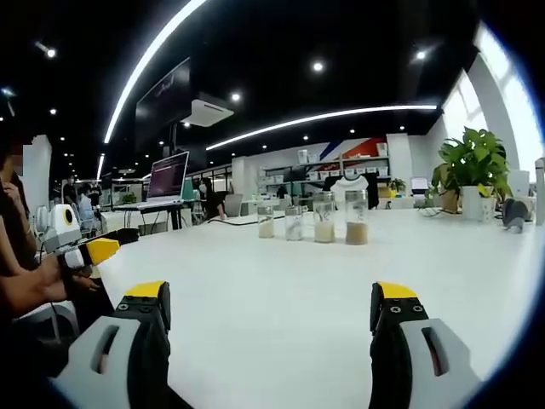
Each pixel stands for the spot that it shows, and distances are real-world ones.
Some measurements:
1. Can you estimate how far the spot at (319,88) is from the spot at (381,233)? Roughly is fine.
3.49 m
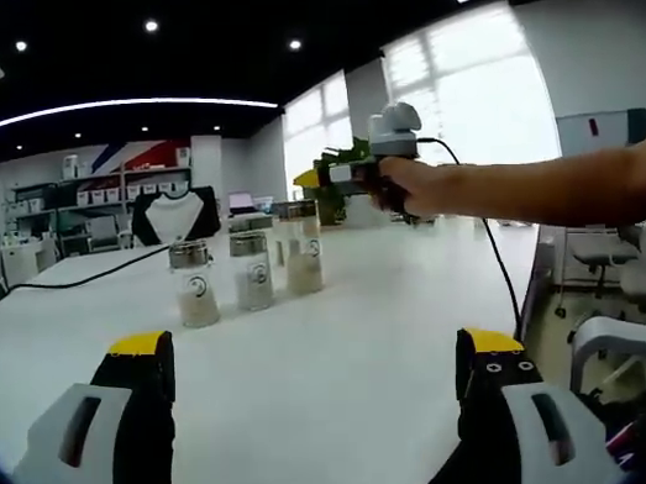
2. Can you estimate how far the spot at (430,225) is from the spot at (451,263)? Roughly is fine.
0.54 m
